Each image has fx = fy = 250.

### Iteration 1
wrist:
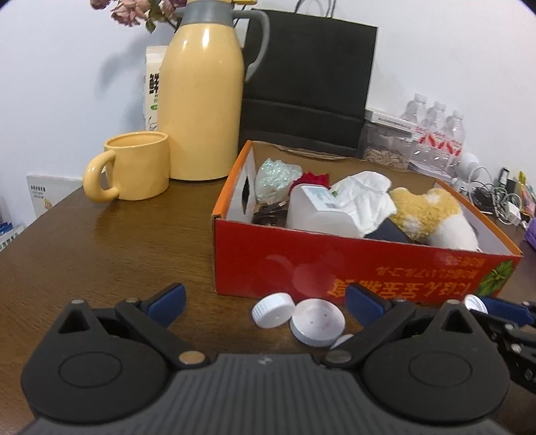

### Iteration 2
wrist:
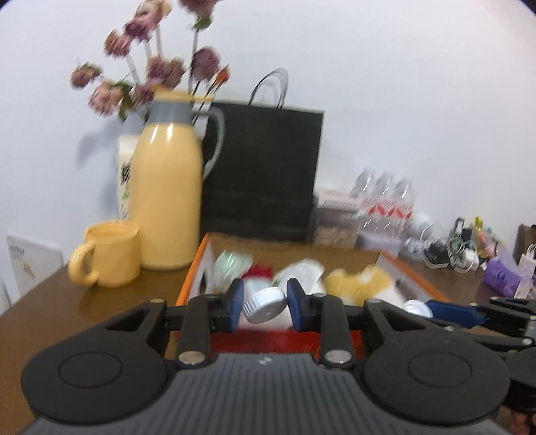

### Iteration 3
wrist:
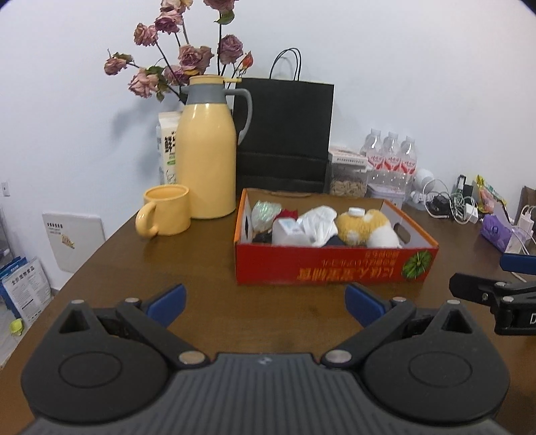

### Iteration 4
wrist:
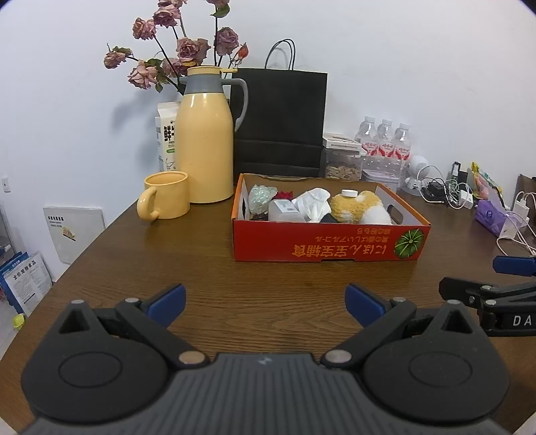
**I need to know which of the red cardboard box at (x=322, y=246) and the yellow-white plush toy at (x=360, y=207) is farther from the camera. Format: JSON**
{"answer": "yellow-white plush toy"}

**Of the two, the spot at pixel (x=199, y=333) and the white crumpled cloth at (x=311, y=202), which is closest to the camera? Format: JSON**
{"answer": "spot at pixel (x=199, y=333)"}

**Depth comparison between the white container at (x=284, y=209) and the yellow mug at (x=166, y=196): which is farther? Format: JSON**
{"answer": "yellow mug"}

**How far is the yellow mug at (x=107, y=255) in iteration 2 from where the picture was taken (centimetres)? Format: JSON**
{"answer_cm": 32.0}

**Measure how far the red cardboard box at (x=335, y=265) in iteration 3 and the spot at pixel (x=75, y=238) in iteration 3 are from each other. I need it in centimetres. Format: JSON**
{"answer_cm": 112.1}

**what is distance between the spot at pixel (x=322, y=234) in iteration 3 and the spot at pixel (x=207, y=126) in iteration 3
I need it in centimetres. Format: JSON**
{"answer_cm": 31.3}

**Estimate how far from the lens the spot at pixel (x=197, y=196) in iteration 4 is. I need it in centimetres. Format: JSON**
{"answer_cm": 55.4}

